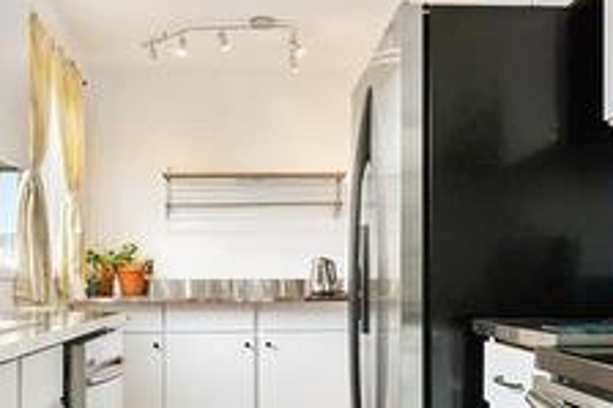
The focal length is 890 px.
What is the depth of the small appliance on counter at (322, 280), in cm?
541.4
